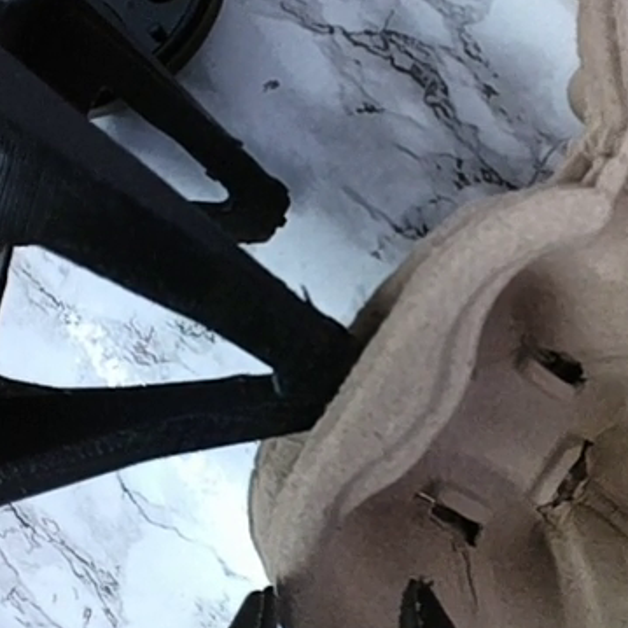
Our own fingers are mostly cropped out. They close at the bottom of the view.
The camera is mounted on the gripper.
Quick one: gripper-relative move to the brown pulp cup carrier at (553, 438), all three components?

right: 5.1 cm, up: 0.2 cm, forward: 4.5 cm

